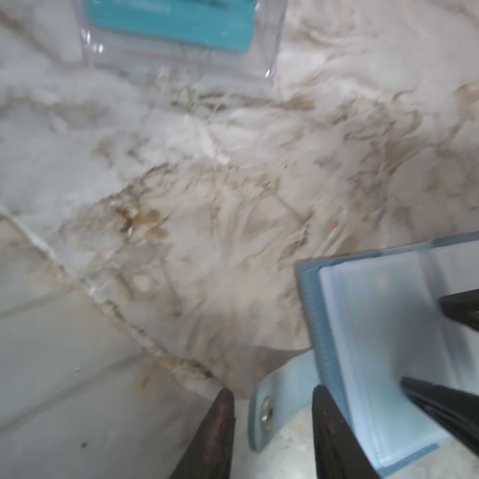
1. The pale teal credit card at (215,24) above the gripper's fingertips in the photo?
Yes.
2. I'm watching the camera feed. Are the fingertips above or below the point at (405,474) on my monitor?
The fingertips appear above the point at (405,474) in the picture.
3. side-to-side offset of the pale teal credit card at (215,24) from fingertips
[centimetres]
I'd say 3.3 cm to the left.
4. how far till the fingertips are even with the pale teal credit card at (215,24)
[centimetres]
13.1 cm along the approach axis.
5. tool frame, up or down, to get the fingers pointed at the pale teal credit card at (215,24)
It's up.
